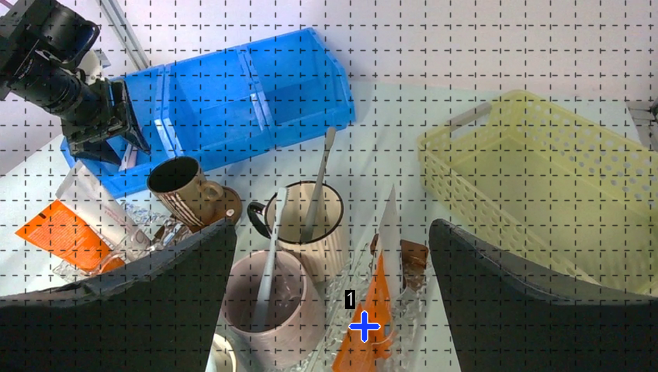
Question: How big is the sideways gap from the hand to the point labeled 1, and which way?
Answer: Right 1.0 inches

